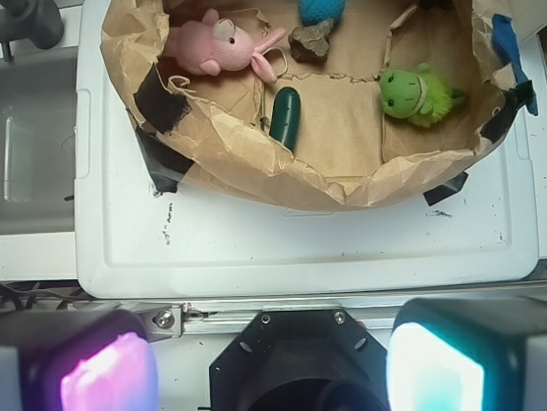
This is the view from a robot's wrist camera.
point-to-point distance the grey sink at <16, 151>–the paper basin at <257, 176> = 37.0 centimetres
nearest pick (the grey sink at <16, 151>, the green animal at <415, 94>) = the green animal
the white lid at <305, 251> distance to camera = 28.0 centimetres
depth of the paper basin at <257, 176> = 17.0 centimetres
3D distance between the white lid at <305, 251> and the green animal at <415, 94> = 15.2 centimetres
